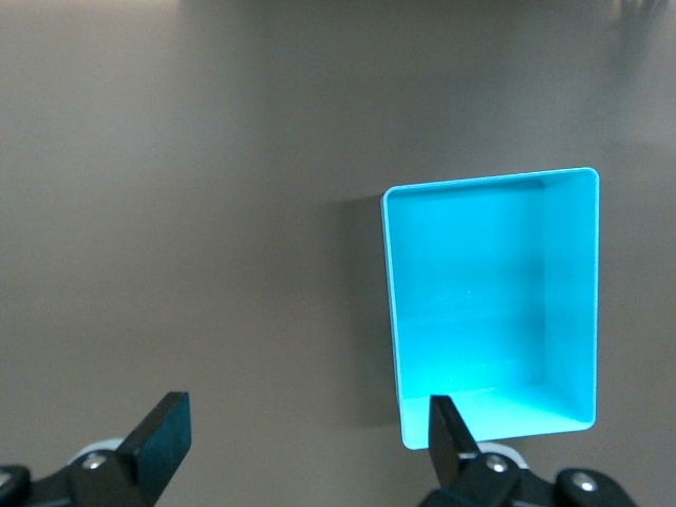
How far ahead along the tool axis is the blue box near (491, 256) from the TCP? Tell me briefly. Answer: 38.7 centimetres ahead.
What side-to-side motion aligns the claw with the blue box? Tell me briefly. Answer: It comes to 21.7 centimetres right.
